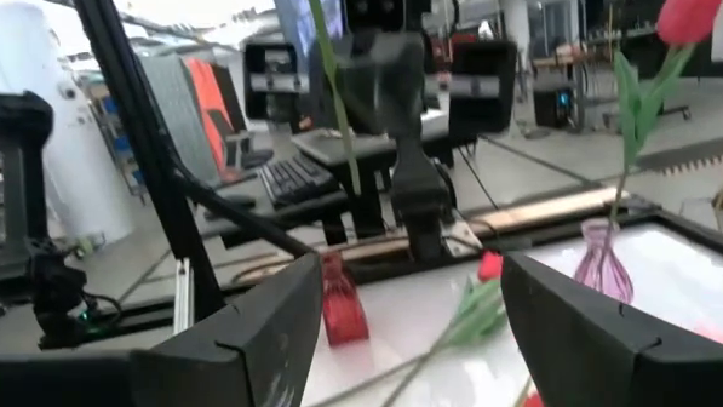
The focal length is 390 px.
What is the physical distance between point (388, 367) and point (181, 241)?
13.98 inches

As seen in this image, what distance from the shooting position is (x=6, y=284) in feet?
1.887

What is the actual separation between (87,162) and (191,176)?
415.1cm

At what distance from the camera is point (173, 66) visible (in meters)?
3.645

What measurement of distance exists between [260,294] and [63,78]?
4.773 m

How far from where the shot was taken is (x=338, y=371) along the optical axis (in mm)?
458

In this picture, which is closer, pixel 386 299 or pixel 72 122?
pixel 386 299

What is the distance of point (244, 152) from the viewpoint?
3.766 meters

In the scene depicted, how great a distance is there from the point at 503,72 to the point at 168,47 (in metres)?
4.959

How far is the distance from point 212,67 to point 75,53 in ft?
4.184

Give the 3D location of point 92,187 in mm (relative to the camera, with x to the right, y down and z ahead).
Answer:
(-2665, -162, 3960)

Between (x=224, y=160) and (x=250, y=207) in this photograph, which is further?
(x=224, y=160)

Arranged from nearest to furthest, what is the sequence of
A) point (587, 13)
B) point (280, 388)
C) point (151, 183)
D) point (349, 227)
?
point (280, 388)
point (151, 183)
point (349, 227)
point (587, 13)

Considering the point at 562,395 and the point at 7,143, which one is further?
the point at 7,143

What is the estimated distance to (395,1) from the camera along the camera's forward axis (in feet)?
0.867

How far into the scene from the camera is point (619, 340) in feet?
0.199

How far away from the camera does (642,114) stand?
0.321 m

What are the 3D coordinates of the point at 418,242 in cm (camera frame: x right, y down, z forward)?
(9.0, 6.2, 61.5)

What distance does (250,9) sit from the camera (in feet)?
15.062

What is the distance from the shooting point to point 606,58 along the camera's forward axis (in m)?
3.977

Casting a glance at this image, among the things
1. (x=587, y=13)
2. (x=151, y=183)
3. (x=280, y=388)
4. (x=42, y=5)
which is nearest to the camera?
(x=280, y=388)

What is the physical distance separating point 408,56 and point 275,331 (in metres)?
0.208

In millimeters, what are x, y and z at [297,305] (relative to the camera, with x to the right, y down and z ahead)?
(-14, 22, 84)
